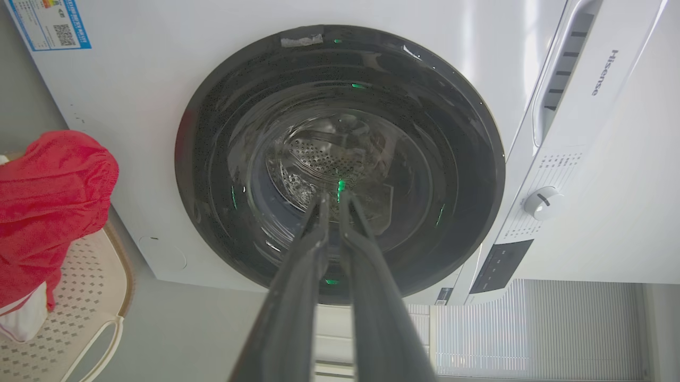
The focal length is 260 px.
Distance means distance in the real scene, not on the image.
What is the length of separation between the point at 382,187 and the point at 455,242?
0.151 metres

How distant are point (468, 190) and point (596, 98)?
208 millimetres

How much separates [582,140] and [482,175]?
16.9 cm

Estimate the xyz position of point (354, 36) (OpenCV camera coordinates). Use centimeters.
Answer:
(1.6, -16.1, 28.4)

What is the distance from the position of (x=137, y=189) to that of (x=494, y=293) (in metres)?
0.806

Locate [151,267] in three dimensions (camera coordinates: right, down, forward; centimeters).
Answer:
(-46.1, 20.8, 62.5)

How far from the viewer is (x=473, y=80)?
324 millimetres

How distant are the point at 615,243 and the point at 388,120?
1.950 ft

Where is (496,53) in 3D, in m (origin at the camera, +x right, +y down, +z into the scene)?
(0.187, -0.155, 0.306)

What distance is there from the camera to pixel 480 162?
1.175 ft

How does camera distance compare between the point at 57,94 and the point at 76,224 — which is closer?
the point at 76,224

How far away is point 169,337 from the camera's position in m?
0.699

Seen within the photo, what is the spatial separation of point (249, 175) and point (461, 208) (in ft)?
1.132

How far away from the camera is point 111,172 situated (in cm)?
36.5

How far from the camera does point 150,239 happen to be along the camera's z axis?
563mm

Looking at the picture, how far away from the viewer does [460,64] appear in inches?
12.30

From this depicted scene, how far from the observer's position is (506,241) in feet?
1.652

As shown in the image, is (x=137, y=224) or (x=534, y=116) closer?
(x=534, y=116)

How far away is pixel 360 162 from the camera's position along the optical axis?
1.488 ft

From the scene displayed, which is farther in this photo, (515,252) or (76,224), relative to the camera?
(515,252)

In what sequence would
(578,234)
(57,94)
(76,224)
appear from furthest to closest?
1. (578,234)
2. (57,94)
3. (76,224)

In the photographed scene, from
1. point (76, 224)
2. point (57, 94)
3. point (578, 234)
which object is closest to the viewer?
point (76, 224)

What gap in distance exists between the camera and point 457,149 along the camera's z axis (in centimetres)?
35.5
